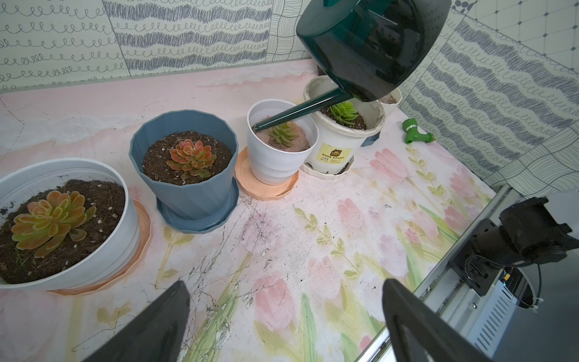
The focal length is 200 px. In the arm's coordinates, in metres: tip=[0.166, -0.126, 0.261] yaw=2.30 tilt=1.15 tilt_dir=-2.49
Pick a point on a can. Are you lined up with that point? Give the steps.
Can: at (369, 47)
Where the gripper would land, going straight down: (253, 330)
Offset right in the picture ≈ 0.093 m
Offset up in the picture ≈ 0.236 m
Picture right, in the arm's axes = (cos(yaw), sin(yaw)) = (cos(2.30), sin(2.30)) = (-0.666, 0.746)
Picture up, in the arm's axes = (-sin(yaw), cos(yaw)) = (-0.746, -0.666)
Move = offset right · picture right + offset up · picture up = 0.093 · (-0.666, 0.746) + 0.236 · (-0.746, -0.666) = (-0.238, -0.088) m
Goal = tip + move = (0.166, -0.126) + (-0.238, -0.088) = (-0.072, -0.214) m
Length of the move = √((-0.238)² + (-0.088)²) = 0.254 m
Lined up (within 0.02 m)? 0.254 ≥ 0.02, so no
